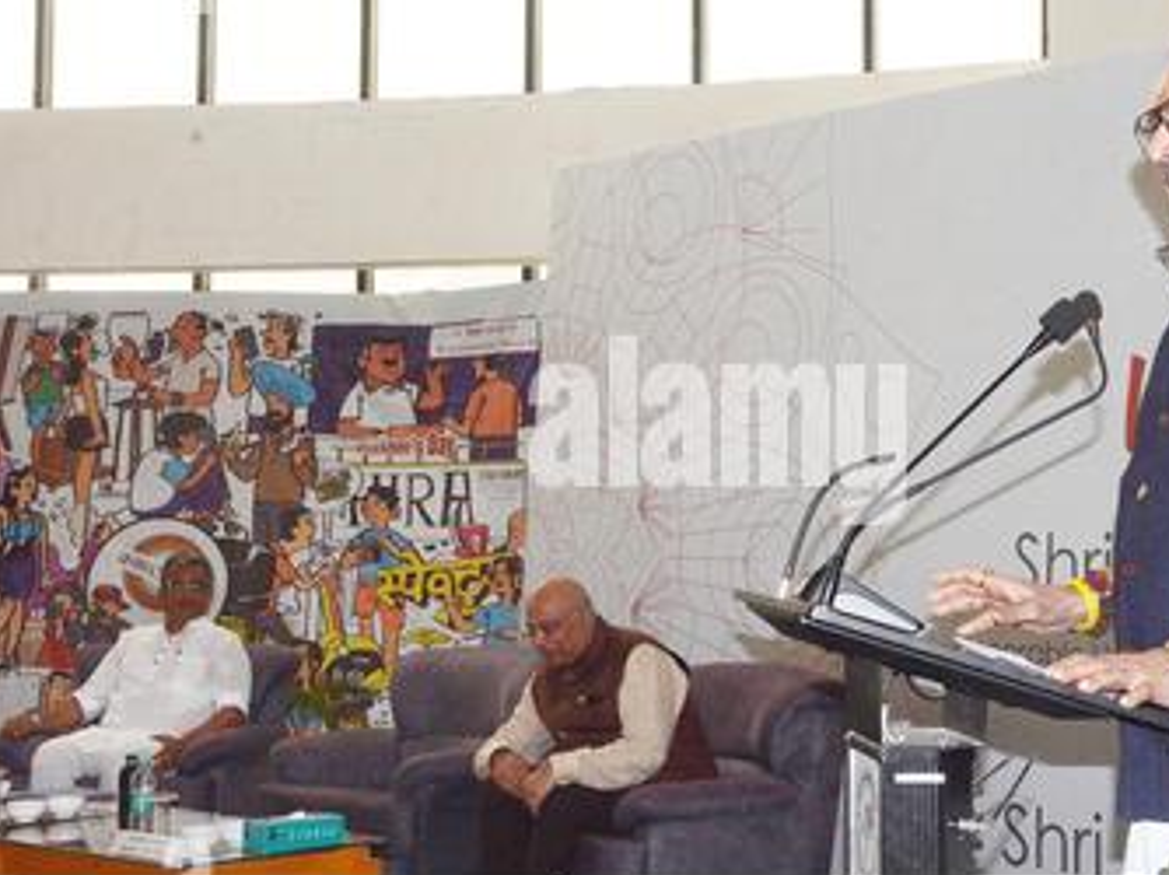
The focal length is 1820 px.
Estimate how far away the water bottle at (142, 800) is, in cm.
483.2
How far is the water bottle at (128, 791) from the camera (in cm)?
485.7
